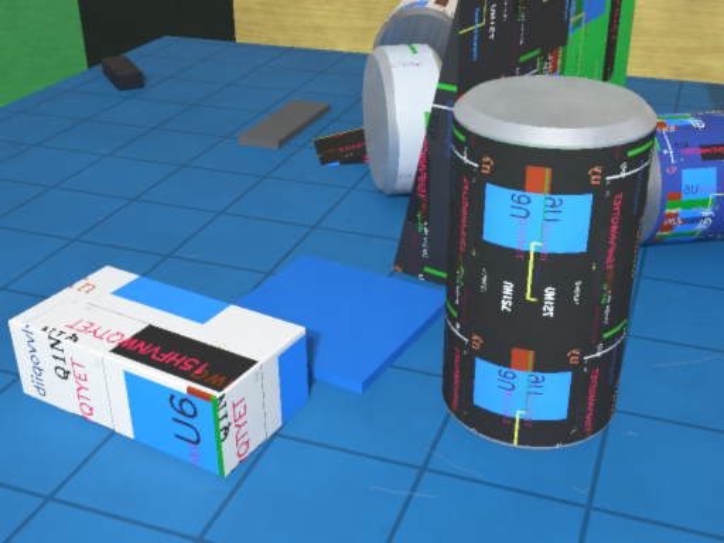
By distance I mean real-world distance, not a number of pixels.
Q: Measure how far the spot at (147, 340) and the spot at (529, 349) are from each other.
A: roughly 14 cm
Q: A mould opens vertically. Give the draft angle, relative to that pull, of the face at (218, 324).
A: roughly 90°
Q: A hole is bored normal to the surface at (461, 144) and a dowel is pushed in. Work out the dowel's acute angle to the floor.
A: roughly 0°
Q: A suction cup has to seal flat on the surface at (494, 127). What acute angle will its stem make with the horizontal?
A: roughly 45°
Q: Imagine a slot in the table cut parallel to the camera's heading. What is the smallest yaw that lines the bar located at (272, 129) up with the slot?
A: roughly 22°
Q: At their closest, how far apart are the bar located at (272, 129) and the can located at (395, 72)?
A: roughly 7 cm
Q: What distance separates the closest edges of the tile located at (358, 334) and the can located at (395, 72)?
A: roughly 8 cm
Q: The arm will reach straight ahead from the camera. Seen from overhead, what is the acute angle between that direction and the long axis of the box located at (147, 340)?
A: roughly 59°
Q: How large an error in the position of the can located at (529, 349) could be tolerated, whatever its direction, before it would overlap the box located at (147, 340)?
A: roughly 5 cm
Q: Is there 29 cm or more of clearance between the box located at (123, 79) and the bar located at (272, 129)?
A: no
